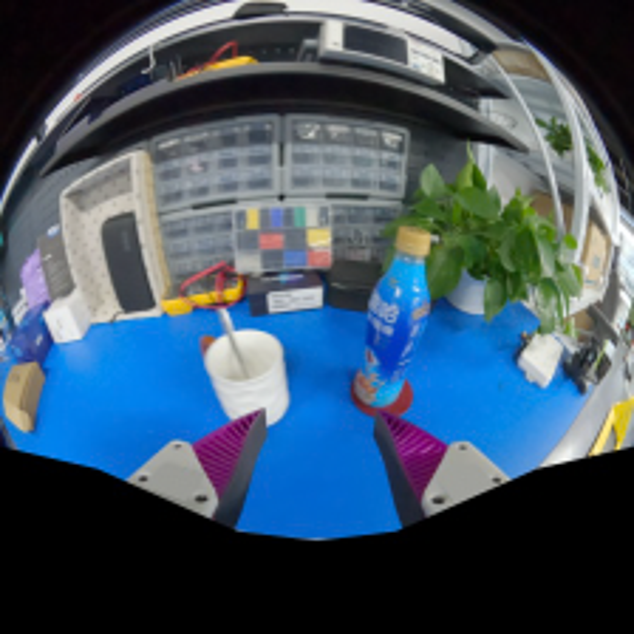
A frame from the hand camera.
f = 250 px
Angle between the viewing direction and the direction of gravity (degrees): 53°
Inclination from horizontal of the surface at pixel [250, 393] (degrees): 89°
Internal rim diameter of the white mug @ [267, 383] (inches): 3 inches
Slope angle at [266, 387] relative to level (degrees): 89°
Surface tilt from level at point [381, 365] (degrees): 85°
